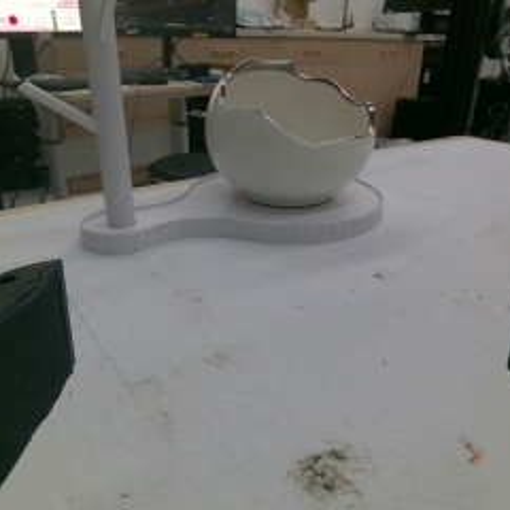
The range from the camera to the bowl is 12.9 inches.
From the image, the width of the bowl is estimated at 4.9 inches.
